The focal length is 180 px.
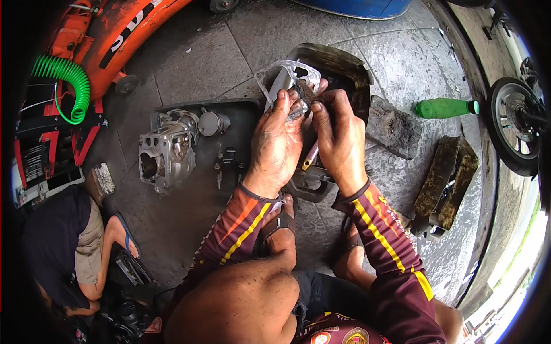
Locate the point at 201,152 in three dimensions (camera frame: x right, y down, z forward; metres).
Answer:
(-0.234, -0.052, 0.458)

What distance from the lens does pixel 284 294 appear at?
17.0cm

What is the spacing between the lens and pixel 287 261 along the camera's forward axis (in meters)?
0.353

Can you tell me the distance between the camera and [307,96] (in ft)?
0.713

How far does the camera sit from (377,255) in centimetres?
24.1

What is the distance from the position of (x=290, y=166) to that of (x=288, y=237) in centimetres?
25.3

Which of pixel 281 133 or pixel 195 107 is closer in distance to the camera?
pixel 281 133

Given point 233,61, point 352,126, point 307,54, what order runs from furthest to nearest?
point 233,61 > point 307,54 > point 352,126

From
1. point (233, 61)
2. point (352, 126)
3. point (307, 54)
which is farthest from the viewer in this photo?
point (233, 61)

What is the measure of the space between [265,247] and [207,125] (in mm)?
362

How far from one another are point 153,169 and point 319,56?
1.617 feet

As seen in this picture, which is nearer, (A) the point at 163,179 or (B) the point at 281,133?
(B) the point at 281,133

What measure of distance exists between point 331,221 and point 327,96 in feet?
1.216

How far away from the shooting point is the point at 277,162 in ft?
0.699

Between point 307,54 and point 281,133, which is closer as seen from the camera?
point 281,133

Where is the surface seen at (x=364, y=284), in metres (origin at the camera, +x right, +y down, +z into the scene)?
(0.199, 0.279, 0.337)

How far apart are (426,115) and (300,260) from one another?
58.0cm

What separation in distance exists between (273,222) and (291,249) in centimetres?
8.5

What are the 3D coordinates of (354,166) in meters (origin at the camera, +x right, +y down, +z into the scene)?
(0.091, -0.006, 0.217)

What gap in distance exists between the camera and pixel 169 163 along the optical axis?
0.336 meters

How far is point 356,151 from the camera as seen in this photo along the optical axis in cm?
21.1

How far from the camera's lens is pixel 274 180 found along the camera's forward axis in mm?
230

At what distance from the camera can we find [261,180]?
0.223 metres
